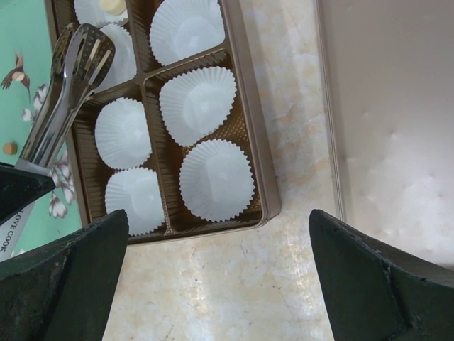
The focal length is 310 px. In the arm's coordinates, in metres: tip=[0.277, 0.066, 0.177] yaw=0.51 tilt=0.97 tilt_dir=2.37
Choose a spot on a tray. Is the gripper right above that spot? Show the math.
Tray: at (89, 190)
Going straight down, the gripper lands at: (277, 201)
Gap right in the picture ≈ -0.202 m
Gap up in the picture ≈ 0.007 m
Picture right, in the arm's axes = (cos(yaw), sin(yaw)) = (cos(0.51), sin(0.51)) = (0.873, 0.488)
Picture up, in the arm's axes = (-sin(yaw), cos(yaw)) = (-0.488, 0.873)
Move = gap right × picture right + gap up × picture up = -0.202 × (0.873, 0.488) + 0.007 × (-0.488, 0.873) = (-0.180, -0.092) m
New position = tip + move = (0.277, 0.066) + (-0.180, -0.092) = (0.097, -0.026) m
Length of the move = √((-0.180)² + (-0.092)²) = 0.202 m
Lined up (within 0.02 m)? 0.202 ≥ 0.02, so no
